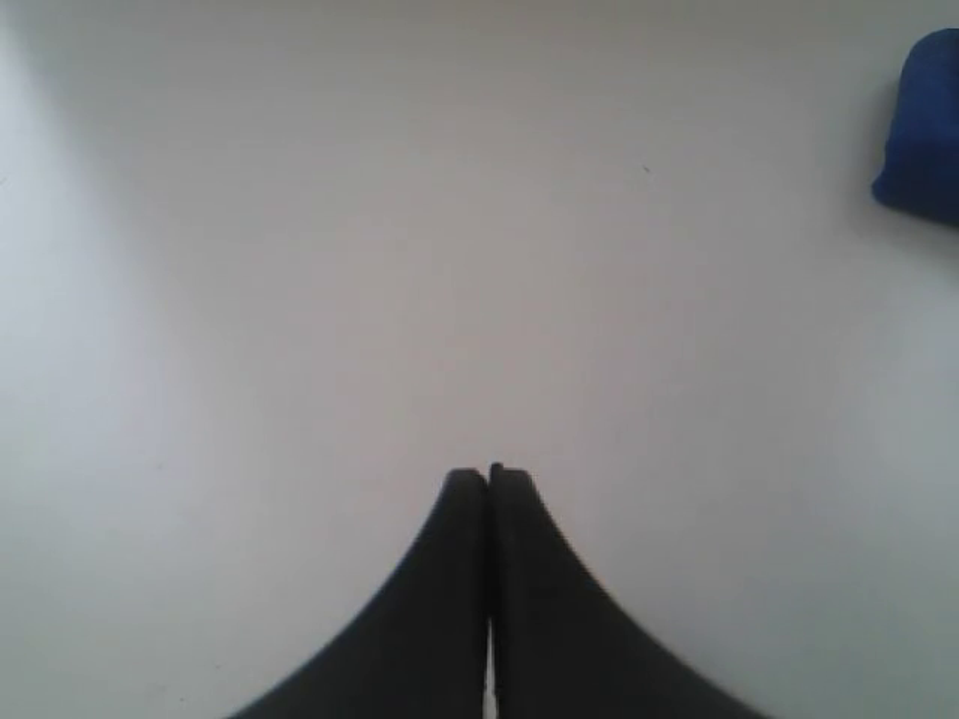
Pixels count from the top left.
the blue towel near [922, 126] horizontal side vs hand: Right
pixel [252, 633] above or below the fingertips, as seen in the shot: Below
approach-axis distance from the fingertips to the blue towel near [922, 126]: 24 centimetres
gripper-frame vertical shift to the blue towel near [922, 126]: Up: 4 centimetres
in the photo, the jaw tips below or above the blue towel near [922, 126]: Below
